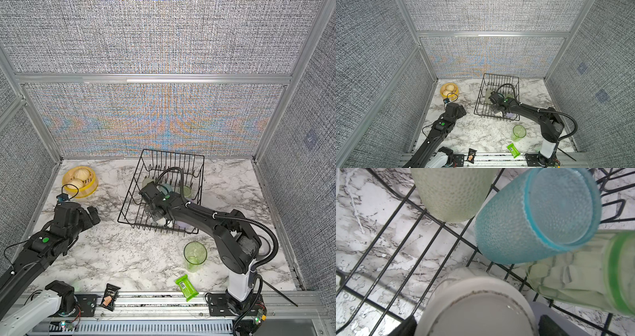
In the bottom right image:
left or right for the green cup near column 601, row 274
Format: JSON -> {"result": "right"}
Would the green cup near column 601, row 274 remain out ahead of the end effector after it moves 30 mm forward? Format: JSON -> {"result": false}
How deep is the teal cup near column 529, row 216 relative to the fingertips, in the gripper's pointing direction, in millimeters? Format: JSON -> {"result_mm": 13}
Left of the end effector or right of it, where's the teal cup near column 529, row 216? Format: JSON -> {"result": "right"}
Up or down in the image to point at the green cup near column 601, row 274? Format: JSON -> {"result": "up"}
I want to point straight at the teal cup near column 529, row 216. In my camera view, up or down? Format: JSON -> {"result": "up"}
